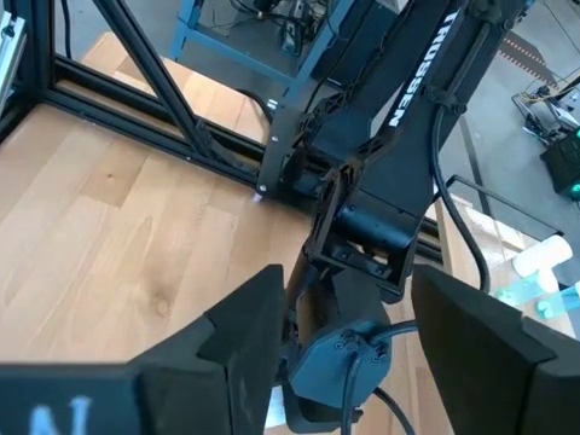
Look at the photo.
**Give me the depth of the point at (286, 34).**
205.6 cm

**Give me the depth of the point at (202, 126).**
51.2 cm

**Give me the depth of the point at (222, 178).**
56.0 cm

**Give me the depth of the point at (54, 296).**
38.7 cm

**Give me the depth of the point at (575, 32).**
469.3 cm

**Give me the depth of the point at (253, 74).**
202.0 cm

